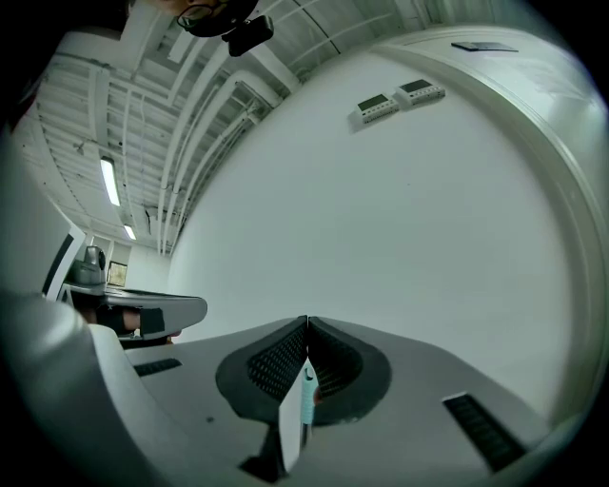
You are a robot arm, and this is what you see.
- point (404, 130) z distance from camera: 19.1 cm
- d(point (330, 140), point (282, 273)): 32.6 cm
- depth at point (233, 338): 6.4 cm
